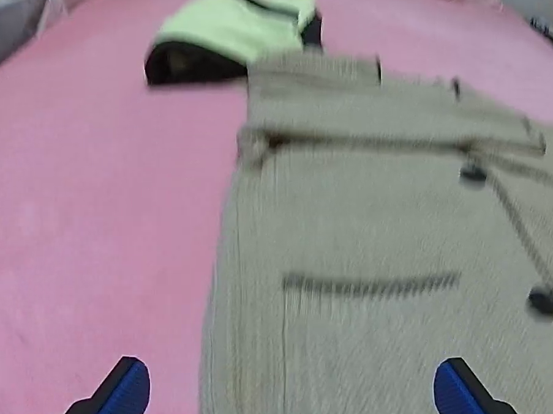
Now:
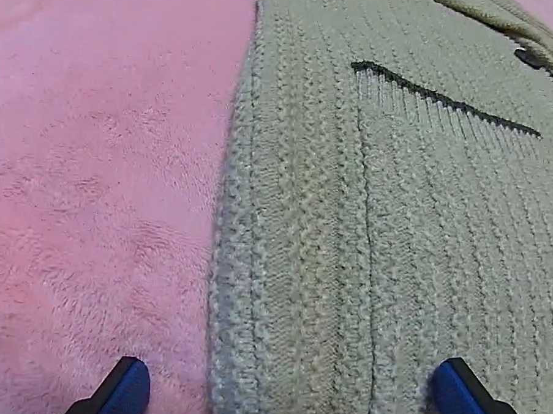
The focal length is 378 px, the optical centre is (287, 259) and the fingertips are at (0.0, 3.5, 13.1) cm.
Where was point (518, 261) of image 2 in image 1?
[404, 411]
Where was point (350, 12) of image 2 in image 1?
[292, 207]
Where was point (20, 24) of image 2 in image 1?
[54, 242]
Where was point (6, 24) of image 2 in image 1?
[43, 241]
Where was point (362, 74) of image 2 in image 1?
[288, 292]
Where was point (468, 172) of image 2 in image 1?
[368, 349]
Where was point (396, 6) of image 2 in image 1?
[338, 178]
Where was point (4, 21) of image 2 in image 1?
[41, 238]
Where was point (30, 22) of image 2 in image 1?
[61, 242]
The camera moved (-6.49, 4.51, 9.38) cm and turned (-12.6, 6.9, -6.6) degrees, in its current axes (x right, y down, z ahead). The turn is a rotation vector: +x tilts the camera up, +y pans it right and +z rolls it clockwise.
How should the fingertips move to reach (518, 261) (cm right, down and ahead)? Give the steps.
In image 1: (404, 411)
Lens distortion: too large to triangulate
Estimated depth ≈ 13.7 cm
Right of the camera ≈ 9.7 cm
Down from the camera ≈ 0.1 cm
Offset = (right, down, depth) − fingertips = (9.7, 0.1, 13.7) − (0.0, 3.5, 13.1) = (9.7, -3.4, 0.6) cm
Between the fingers? no
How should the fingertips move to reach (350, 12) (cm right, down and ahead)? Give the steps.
In image 1: (292, 207)
Lens distortion: too large to triangulate
Estimated depth ≈ 20.4 cm
Right of the camera ≈ 4.1 cm
Down from the camera ≈ -16.0 cm
Offset = (right, down, depth) − fingertips = (4.1, -16.0, 20.4) − (0.0, 3.5, 13.1) = (4.1, -19.5, 7.3) cm
Between the fingers? no
